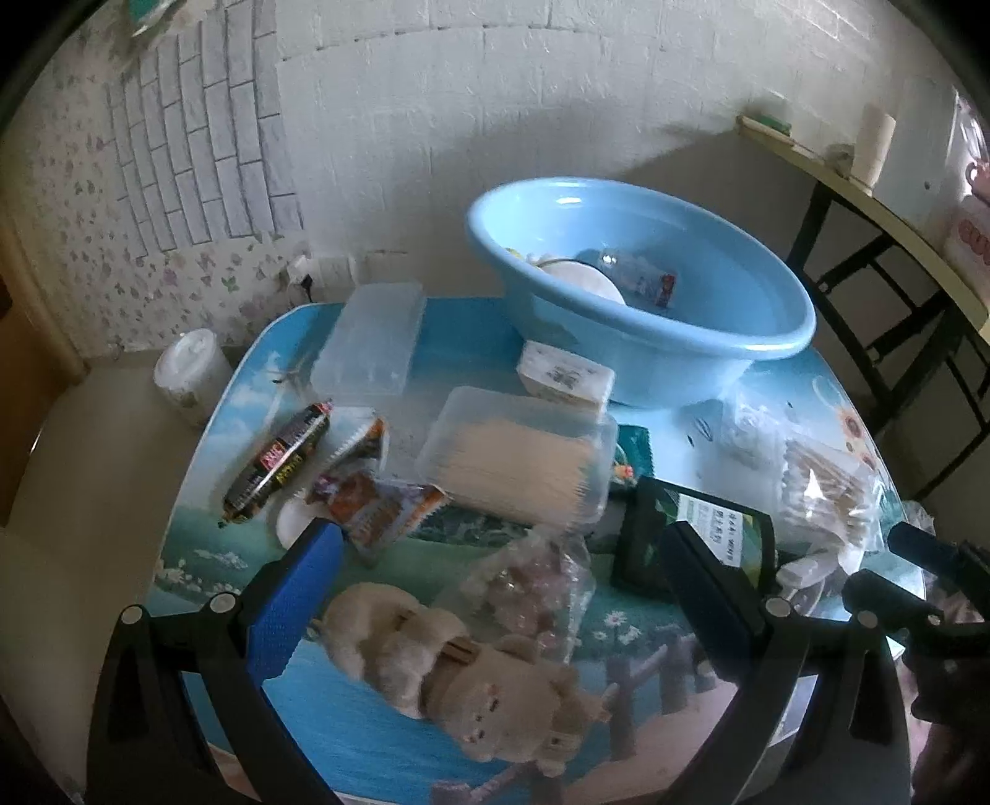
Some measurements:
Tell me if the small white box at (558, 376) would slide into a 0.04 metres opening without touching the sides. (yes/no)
Yes.
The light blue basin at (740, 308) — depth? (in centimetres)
26.1 centimetres from the camera.
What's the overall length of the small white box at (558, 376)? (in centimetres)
Somewhere around 4.7 centimetres.
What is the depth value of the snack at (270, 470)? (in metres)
About 0.182 metres.
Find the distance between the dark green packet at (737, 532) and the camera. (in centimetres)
Around 16.2 centimetres.
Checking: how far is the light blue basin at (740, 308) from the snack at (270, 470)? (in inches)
roughly 14.1 inches
